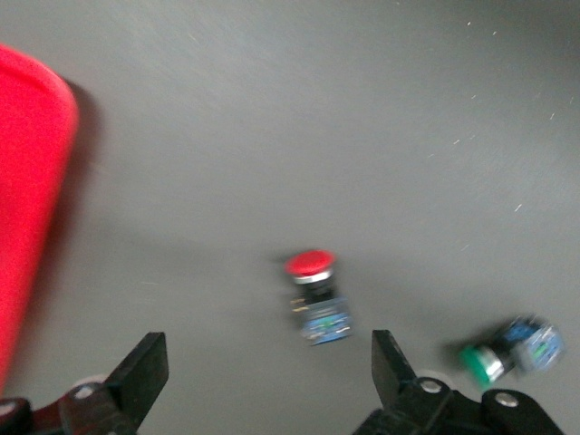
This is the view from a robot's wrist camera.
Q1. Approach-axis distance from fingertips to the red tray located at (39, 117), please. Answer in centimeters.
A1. 14.6 centimeters

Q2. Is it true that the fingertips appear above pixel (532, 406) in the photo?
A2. yes

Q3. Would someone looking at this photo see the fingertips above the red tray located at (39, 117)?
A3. no

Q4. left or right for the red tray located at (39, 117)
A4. left

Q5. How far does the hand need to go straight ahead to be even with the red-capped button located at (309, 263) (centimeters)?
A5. 14.0 centimeters

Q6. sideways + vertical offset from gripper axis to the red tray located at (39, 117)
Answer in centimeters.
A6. 20.7 centimeters to the left; 13.9 centimeters up

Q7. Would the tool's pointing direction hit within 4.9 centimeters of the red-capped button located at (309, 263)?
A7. yes

